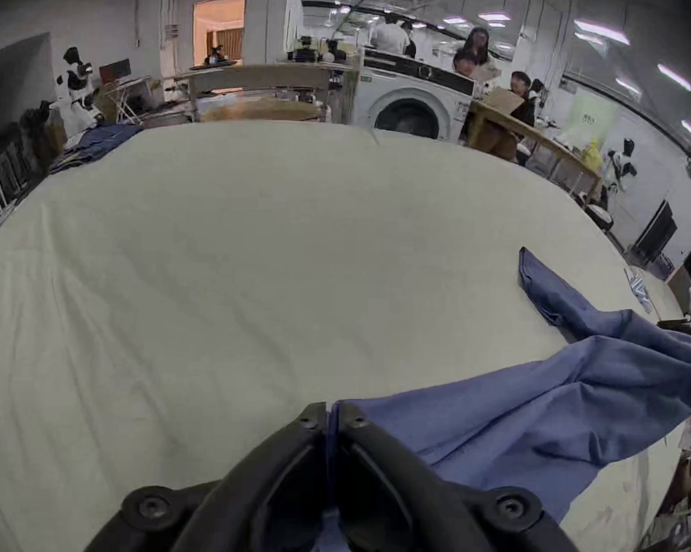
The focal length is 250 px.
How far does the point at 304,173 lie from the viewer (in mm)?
385

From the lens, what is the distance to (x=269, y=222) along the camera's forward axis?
0.281 m

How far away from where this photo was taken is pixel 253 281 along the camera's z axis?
8.55 inches

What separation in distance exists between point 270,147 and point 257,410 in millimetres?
481

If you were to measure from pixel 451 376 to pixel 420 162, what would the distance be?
0.488 meters

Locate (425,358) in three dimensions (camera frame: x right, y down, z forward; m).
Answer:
(0.067, 0.067, 0.195)

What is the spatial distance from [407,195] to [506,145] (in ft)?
5.950

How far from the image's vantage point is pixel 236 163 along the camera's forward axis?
388mm

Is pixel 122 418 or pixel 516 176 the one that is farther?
pixel 516 176

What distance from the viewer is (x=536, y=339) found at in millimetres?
229

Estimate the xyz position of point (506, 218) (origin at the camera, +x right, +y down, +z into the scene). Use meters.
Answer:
(0.311, -0.115, 0.419)

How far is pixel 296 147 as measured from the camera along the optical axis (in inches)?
18.61

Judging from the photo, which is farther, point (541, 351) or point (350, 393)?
point (541, 351)

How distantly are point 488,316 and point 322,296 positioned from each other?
17.5 cm

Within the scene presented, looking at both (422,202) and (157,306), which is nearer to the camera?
(157,306)

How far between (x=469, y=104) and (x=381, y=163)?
1042 millimetres

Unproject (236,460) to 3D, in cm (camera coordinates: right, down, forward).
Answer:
(-6.8, 11.6, 12.0)

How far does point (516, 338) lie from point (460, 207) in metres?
0.252

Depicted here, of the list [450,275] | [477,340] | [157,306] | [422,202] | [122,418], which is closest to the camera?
[122,418]

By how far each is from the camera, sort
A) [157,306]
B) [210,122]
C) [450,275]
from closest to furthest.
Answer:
[157,306] < [450,275] < [210,122]

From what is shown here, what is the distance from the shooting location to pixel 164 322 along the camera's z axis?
17.2 centimetres

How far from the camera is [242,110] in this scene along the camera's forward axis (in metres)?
1.249

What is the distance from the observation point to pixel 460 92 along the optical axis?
0.966m
